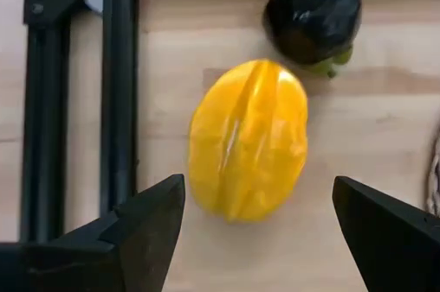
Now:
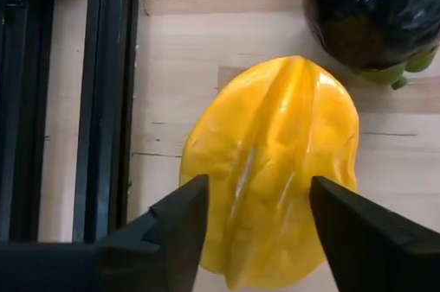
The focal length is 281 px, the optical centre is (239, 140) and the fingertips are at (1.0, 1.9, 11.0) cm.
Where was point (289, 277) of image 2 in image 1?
[267, 210]
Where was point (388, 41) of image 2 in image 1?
[317, 44]
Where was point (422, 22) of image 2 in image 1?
[335, 32]
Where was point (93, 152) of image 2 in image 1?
[112, 138]
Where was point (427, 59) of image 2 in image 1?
[346, 55]
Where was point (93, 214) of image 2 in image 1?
[114, 185]
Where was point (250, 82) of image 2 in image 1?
[232, 79]
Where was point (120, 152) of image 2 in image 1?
[132, 137]
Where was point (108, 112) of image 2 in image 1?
[122, 106]
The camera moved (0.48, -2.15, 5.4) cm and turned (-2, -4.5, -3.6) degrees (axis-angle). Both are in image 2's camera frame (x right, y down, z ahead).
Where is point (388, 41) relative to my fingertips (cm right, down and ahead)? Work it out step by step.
Same point in image 1: (317, 44)
Lens distortion: small
With the camera's turn undone = (317, 44) rotated by (2, 4.5, 3.6) degrees = (349, 36)
Disparity in x = 349 - 388 = -39 px
Pixels from centre = 349 - 239 = 110 px
Depth = (focal length * move right - pixels from centre * move ahead) / disparity = (281 * 0.48 - 110 * 5.4) / (-39) = (134.88 - 594) / (-39) = -459.12 / (-39) = 11.8 cm
Right of the camera = (x - centre x) * depth / focal length = (388 - 239) * 11.8 / 281 = 6.3 cm
Down from the camera = (y - centre y) * depth / focal length = (41 - 140) * 11.8 / 281 = -4.2 cm
Offset = (right, down, depth) - fingertips = (6.3, -4.2, 11.8) - (1.0, 1.9, 11.0) = (5.3, -6.1, 0.8) cm
Between the fingers? no
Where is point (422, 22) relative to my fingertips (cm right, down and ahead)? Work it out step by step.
Same point in image 1: (335, 32)
Lens distortion: small
With the camera's turn undone = (335, 32) rotated by (2, 4.5, 3.6) degrees = (369, 24)
Disparity in x = 369 - 422 = -53 px
Pixels from centre = 369 - 239 = 130 px
Depth = (focal length * move right - pixels from centre * move ahead) / disparity = (281 * 0.48 - 130 * 5.4) / (-53) = (134.88 - 702) / (-53) = -567.12 / (-53) = 10.7 cm
Right of the camera ~ 7.1 cm
Down from the camera ~ -4.6 cm
Offset = (right, down, depth) - fingertips = (7.1, -4.6, 10.7) - (1.0, 1.9, 11.0) = (6.1, -6.5, -0.3) cm
Between the fingers? no
